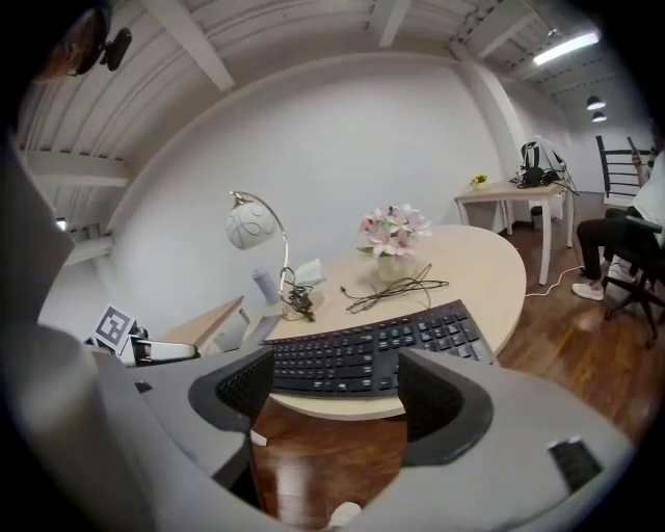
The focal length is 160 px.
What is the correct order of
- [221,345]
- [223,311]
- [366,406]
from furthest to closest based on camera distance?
[221,345] > [223,311] > [366,406]

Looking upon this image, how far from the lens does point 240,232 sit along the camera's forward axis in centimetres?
33.4

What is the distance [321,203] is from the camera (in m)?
1.263

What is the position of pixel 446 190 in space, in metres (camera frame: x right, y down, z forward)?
(1.114, -0.753, 1.278)

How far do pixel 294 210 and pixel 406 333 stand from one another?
4.154 feet

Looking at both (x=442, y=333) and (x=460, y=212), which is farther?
(x=460, y=212)

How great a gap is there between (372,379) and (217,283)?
1716 mm

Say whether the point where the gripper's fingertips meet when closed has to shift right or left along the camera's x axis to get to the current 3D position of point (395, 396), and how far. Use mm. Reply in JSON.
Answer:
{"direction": "right", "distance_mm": 86}

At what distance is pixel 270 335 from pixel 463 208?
1976mm

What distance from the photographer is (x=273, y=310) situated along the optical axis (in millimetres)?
595

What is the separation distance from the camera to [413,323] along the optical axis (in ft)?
0.833

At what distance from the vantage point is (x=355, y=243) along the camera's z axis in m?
1.367

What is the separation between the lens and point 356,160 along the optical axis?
3.864 feet

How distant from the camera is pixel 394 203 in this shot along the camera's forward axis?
4.255 feet

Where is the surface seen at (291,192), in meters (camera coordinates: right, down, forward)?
(-0.358, -0.619, 1.225)

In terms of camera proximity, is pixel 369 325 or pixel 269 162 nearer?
pixel 369 325

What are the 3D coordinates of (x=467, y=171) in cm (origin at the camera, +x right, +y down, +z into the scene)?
(140.3, -99.7, 121.2)

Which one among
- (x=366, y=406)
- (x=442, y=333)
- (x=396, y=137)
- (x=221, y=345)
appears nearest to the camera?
(x=366, y=406)

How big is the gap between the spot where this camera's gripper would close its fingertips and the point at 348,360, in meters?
0.172

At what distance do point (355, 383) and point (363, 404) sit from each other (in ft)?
0.103

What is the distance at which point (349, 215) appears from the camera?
1.301 meters

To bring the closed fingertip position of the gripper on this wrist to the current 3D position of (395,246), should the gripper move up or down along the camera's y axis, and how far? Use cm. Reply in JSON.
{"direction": "up", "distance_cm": 10.0}

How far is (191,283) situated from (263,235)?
5.598 ft

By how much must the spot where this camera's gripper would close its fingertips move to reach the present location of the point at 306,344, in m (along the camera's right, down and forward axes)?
(-0.054, 0.116, 0.209)

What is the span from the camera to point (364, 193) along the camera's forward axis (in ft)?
4.136

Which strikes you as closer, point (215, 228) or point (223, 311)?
point (223, 311)

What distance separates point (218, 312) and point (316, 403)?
103.8cm
